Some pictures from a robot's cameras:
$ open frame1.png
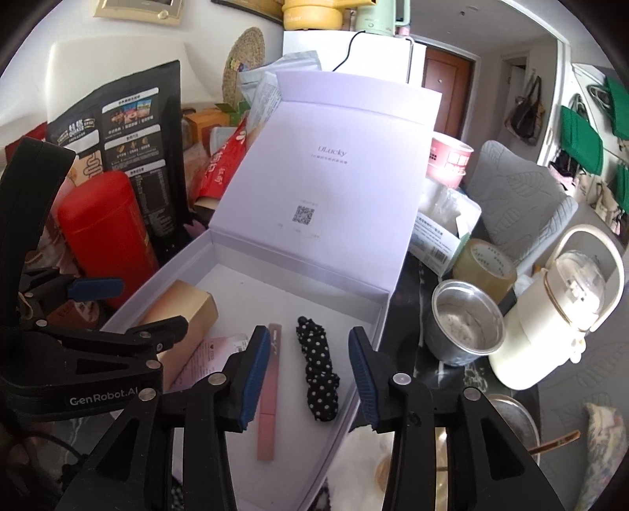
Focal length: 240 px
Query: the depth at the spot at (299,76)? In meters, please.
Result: ~0.254 meters
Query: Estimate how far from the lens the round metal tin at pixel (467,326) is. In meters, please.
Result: ~0.246 meters
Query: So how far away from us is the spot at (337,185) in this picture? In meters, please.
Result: ~0.250 meters
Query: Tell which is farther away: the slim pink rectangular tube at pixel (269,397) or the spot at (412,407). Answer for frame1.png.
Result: the slim pink rectangular tube at pixel (269,397)
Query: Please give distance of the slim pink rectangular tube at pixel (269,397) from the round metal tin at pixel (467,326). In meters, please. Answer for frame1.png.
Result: ~0.240 meters
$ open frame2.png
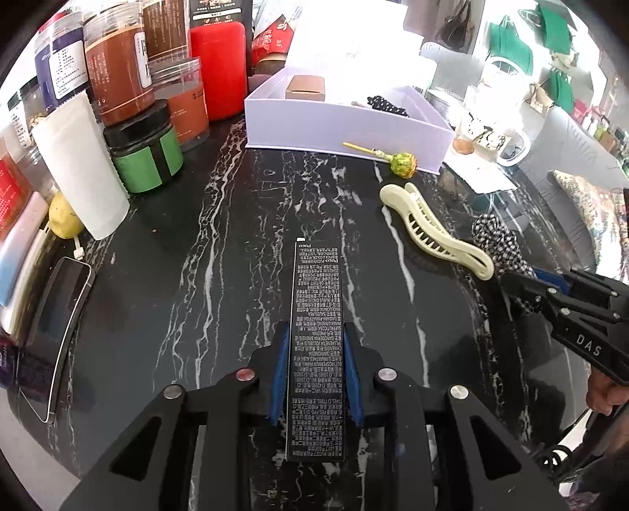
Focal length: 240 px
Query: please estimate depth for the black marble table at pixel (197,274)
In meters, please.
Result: ~0.148 meters
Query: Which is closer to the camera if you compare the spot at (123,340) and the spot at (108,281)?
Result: the spot at (123,340)
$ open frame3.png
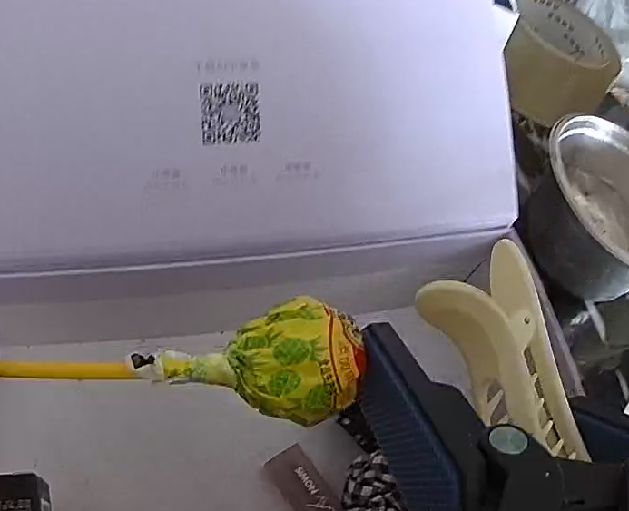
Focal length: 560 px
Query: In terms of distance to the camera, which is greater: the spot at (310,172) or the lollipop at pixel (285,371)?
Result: the spot at (310,172)
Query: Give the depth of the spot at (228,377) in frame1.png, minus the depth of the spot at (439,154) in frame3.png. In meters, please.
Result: -0.117 meters
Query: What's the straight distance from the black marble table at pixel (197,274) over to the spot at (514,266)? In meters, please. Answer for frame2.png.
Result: ~0.236 meters
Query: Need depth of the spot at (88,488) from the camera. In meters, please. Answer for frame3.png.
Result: ~0.173 meters
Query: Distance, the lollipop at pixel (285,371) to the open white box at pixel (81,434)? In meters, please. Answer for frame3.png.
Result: ~0.116 meters
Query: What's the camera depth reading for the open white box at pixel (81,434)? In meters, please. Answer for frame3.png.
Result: ~0.182 meters
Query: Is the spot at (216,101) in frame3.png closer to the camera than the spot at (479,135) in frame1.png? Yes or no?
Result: yes
